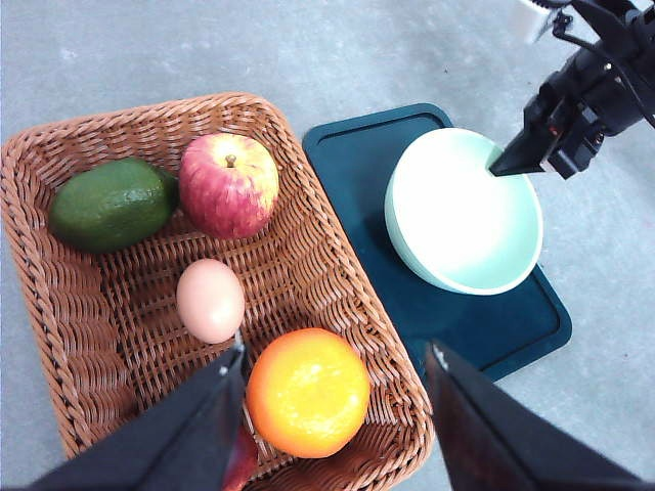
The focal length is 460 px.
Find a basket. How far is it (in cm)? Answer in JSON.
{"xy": [117, 348], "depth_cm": 31.6}
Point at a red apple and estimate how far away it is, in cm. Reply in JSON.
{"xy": [228, 171], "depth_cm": 31.3}
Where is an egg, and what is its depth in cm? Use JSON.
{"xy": [210, 291], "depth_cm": 30.8}
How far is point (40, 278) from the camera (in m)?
0.27
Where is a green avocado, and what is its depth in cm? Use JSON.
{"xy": [119, 202], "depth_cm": 30.4}
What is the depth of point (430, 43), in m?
0.54
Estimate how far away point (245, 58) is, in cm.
46.5
